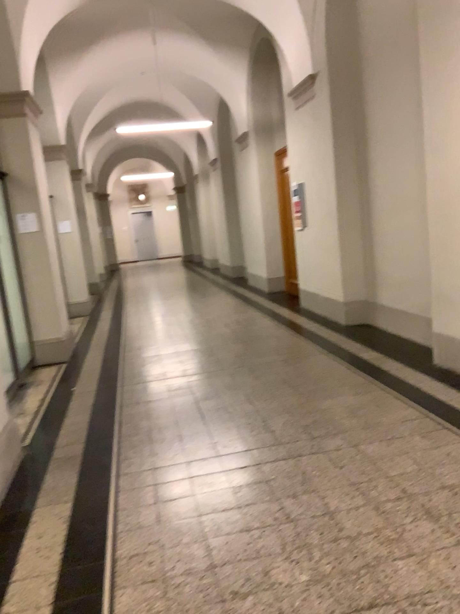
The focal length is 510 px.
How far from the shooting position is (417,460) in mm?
2824

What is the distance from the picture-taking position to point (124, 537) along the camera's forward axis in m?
2.38

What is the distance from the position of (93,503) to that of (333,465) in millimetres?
1321

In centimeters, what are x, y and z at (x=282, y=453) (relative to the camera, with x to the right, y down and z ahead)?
(32, 92, 309)

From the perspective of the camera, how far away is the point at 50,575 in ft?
7.11

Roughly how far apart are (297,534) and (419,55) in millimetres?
3834

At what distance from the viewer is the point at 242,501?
260 centimetres

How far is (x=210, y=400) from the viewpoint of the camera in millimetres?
4109

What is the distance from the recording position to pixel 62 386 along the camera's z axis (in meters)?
4.83

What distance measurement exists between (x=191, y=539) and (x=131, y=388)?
238 centimetres

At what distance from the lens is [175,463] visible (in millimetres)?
3094

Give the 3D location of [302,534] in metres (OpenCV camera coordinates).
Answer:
(0.32, 1.04, 2.27)

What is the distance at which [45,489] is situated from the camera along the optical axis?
2.92 metres

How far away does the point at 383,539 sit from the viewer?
219cm

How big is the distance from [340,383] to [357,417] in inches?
28.1

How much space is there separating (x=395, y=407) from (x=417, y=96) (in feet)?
9.05

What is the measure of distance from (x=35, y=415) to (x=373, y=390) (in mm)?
2668

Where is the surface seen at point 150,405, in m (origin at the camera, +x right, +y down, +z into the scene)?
(-0.63, 0.84, 4.12)
